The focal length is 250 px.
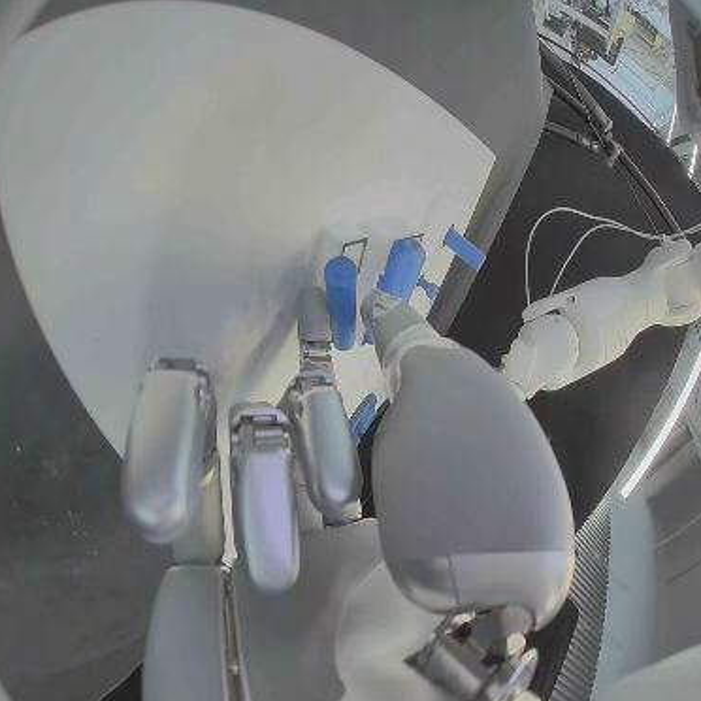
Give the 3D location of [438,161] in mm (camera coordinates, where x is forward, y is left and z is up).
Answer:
(162, -62, 112)

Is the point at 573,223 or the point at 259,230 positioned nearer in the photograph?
the point at 259,230

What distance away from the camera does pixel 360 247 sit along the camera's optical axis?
12.8 cm

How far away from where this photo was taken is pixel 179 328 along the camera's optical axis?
0.270ft

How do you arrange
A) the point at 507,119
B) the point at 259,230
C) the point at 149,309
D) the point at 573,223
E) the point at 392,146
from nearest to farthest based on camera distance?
the point at 149,309 → the point at 259,230 → the point at 392,146 → the point at 507,119 → the point at 573,223

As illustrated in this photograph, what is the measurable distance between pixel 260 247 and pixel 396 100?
87 mm

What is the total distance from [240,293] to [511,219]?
2.469 feet

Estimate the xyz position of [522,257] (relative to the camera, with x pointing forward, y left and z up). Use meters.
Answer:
(0.606, -0.482, 0.220)

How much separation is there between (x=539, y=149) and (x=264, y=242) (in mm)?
770

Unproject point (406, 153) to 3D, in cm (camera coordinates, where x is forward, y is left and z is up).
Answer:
(13.1, -3.1, 9.3)

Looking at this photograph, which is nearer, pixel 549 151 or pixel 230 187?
pixel 230 187

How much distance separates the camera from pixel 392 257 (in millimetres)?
144

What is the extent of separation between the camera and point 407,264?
145 mm

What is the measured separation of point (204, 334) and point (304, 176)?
6.3 centimetres

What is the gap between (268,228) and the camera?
9.2 centimetres

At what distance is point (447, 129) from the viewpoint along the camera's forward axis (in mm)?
148

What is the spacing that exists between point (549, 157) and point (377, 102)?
0.715 m

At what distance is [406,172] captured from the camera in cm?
14.1

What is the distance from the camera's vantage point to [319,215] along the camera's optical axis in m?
0.109

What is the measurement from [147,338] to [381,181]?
4.89 inches

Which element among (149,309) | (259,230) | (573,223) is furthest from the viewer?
(573,223)

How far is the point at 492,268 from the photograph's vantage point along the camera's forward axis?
67.6 cm

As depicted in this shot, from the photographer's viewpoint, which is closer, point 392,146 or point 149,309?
point 149,309
